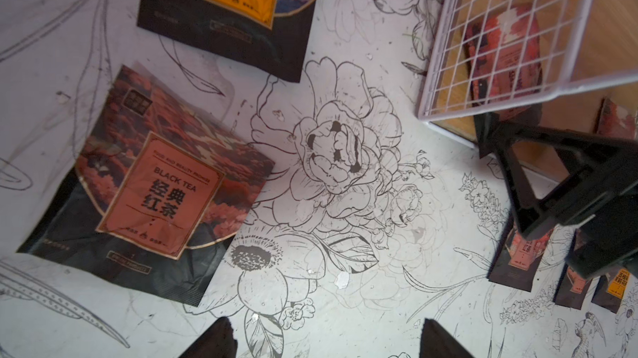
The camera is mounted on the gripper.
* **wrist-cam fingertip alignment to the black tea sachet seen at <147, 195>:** Left 9 centimeters, then up 4 centimeters.
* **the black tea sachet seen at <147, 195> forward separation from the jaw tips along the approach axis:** 4 centimeters.
